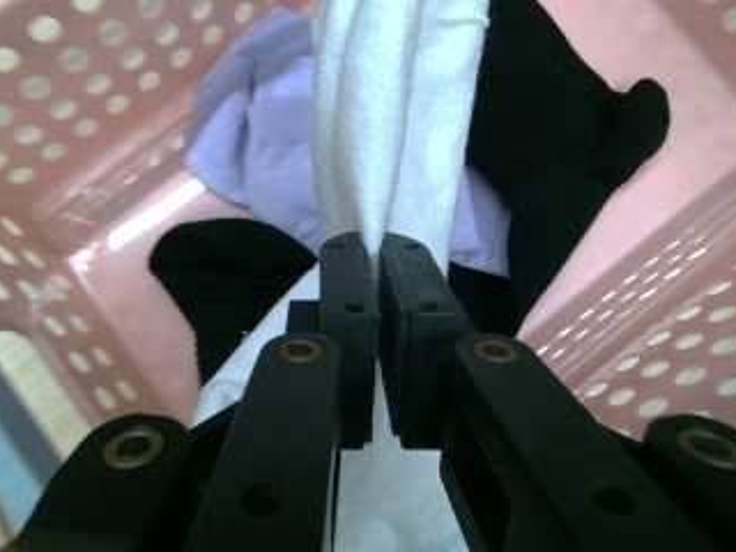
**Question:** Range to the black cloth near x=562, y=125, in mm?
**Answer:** 204

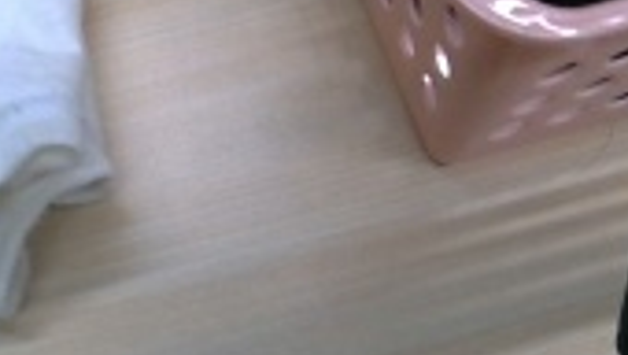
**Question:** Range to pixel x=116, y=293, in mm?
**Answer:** 202

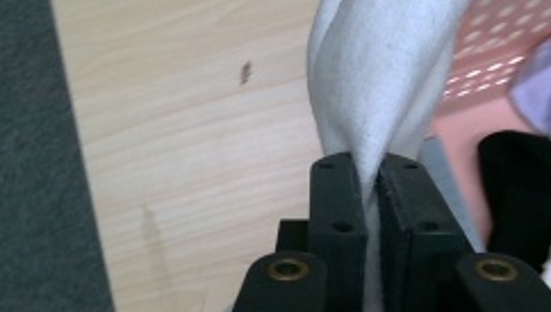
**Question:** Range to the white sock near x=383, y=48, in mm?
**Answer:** 117

